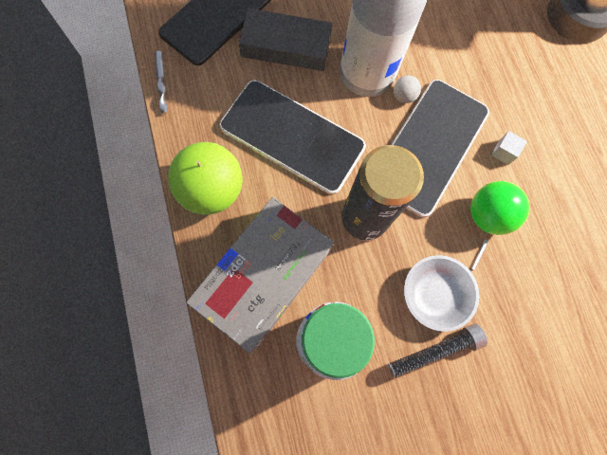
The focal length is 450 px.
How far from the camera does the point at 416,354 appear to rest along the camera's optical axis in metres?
0.45

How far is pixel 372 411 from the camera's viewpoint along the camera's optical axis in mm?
447

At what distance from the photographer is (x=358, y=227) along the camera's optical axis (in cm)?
45.1

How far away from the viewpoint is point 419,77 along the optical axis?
54.5 centimetres

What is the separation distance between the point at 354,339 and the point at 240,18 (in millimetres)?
406

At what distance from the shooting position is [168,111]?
521 millimetres

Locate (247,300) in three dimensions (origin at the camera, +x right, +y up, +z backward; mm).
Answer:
(-54, -70, -430)

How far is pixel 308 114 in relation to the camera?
0.52 meters

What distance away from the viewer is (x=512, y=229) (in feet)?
1.51

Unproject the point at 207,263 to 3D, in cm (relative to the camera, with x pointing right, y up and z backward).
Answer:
(-10.2, -3.9, -47.8)

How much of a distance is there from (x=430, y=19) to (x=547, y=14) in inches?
5.87

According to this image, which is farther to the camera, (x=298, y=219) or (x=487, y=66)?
(x=487, y=66)

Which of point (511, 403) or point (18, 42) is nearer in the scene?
point (511, 403)

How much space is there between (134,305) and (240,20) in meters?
1.01

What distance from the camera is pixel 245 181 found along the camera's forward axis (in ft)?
1.65

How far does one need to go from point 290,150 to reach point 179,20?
0.701 feet

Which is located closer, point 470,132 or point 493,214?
point 493,214
